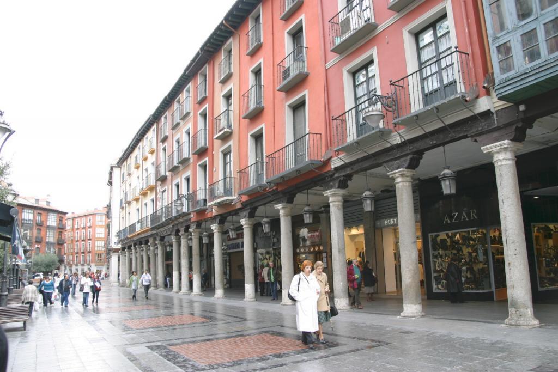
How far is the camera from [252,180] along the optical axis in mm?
18969

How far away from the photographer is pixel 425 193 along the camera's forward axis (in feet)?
52.2

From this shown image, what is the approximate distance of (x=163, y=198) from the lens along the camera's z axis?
32.8 metres

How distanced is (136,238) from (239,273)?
14250 millimetres

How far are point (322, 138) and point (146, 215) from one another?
25088 mm

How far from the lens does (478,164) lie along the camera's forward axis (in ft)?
45.1

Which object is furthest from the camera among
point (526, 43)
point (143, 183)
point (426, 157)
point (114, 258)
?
point (114, 258)

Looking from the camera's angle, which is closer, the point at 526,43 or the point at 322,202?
the point at 526,43

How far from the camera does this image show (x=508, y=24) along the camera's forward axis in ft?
29.3

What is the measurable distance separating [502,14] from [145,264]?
33451mm

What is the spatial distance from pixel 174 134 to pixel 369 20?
20761 mm

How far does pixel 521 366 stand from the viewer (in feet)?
20.0

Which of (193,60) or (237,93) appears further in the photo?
(193,60)

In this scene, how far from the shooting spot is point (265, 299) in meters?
19.7

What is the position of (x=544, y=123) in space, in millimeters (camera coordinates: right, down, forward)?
(6230, -1457, 10180)

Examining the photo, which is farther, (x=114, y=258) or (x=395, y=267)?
(x=114, y=258)

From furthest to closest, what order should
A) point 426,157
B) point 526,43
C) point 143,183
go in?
point 143,183 > point 426,157 > point 526,43

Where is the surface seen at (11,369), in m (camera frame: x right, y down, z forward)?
(-4.52, 3.11, 7.34)

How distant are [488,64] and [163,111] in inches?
1109

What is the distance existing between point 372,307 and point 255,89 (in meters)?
10.7

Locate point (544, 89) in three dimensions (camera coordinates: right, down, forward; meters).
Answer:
(5.10, -1.86, 8.34)

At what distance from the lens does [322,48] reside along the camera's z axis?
15281mm

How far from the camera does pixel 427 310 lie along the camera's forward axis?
494 inches
